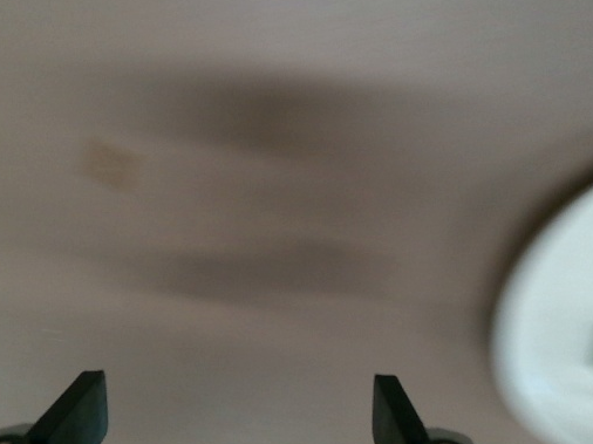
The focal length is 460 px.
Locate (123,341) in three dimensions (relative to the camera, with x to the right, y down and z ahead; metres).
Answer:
(-0.112, 0.077, 0.288)

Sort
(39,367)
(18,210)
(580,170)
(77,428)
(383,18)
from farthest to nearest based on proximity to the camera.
(39,367) → (18,210) → (580,170) → (383,18) → (77,428)

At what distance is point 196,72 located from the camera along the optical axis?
0.739 ft

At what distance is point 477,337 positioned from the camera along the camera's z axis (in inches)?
10.75

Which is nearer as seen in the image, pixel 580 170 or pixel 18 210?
pixel 580 170

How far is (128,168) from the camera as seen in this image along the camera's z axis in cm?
24.5

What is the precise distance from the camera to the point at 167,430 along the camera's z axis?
1.031 feet

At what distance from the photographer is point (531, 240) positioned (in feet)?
0.817

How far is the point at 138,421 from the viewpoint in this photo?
0.313 metres

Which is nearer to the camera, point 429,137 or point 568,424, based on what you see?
point 429,137

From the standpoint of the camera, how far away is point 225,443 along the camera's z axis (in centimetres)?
31.6

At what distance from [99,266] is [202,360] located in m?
0.088

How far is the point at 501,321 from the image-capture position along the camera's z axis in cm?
24.5

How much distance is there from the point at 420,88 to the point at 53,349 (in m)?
0.278

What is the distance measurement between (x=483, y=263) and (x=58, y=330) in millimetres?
266

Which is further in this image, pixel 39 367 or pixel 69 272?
pixel 39 367

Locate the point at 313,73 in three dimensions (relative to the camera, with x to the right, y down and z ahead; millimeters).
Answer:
(8, -73, 224)

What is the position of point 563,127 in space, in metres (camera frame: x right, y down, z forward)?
(0.131, -0.047, 0.227)

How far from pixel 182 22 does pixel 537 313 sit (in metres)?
0.243

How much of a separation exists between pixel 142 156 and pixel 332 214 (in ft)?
0.355

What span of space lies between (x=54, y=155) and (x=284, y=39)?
0.141m

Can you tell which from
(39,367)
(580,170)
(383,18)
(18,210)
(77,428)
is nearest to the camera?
(77,428)

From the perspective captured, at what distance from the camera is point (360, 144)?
0.235m
